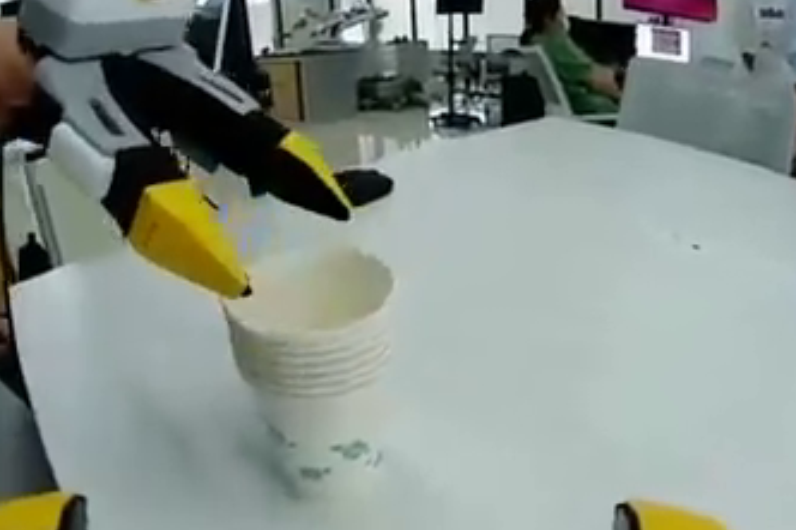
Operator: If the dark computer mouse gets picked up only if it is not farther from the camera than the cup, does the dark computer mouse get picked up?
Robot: no
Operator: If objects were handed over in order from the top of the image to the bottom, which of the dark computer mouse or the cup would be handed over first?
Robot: the dark computer mouse
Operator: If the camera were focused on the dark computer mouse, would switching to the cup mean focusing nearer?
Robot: yes
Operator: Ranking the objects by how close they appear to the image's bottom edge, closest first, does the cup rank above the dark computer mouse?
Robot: yes
